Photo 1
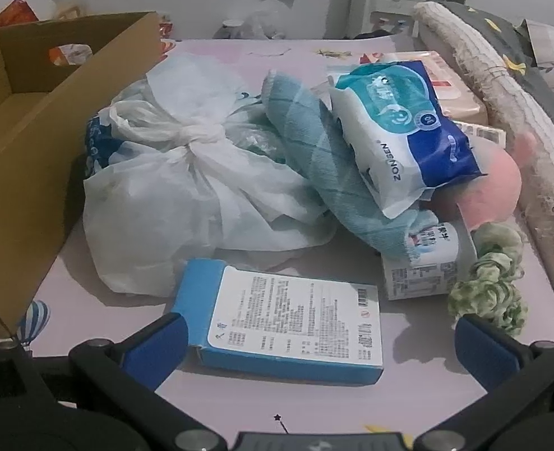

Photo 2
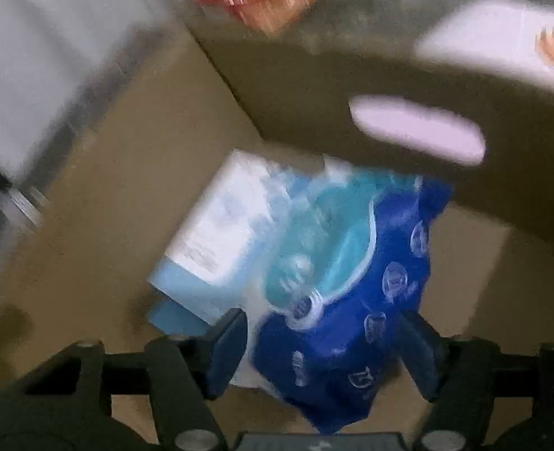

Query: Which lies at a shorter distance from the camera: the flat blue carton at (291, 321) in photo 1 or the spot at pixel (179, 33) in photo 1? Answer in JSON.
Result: {"answer": "flat blue carton at (291, 321) in photo 1"}
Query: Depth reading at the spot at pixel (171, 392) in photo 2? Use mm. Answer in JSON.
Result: {"answer_mm": 74}
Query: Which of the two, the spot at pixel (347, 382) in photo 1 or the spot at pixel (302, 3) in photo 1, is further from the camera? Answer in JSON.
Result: {"answer": "spot at pixel (302, 3) in photo 1"}
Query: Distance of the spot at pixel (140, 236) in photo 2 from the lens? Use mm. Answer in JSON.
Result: {"answer_mm": 258}
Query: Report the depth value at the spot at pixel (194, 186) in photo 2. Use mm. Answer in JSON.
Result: {"answer_mm": 283}
